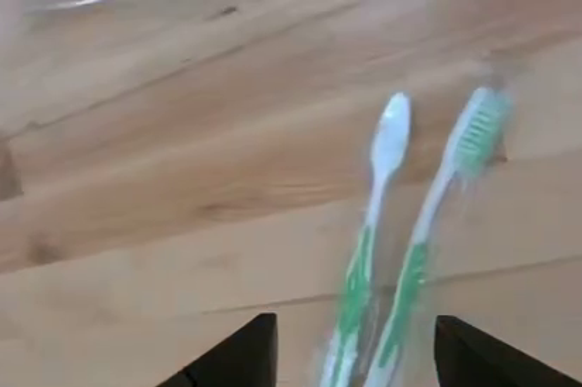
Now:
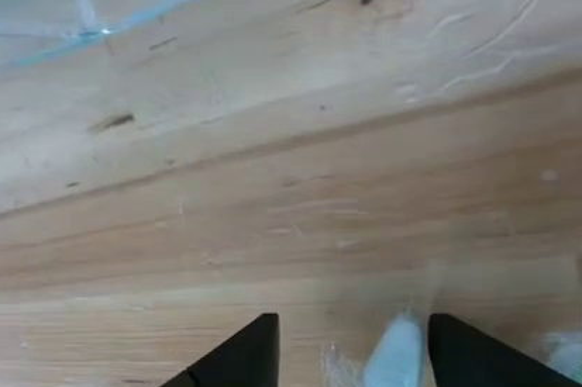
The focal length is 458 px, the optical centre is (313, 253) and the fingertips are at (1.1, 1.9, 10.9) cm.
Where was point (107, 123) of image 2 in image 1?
[218, 14]
